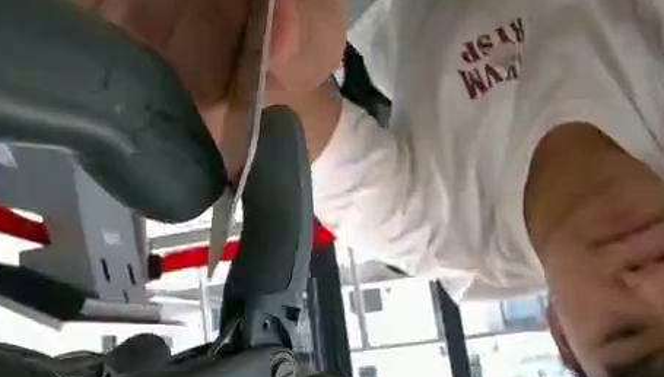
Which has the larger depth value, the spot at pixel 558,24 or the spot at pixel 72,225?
I'd go with the spot at pixel 72,225.
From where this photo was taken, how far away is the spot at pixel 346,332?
118.9 inches or so.
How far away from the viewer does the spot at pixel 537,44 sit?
Somewhere near 24.1 inches.
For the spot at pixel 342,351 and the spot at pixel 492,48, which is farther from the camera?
The spot at pixel 342,351 is deeper.
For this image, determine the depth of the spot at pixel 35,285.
About 40.5 inches.
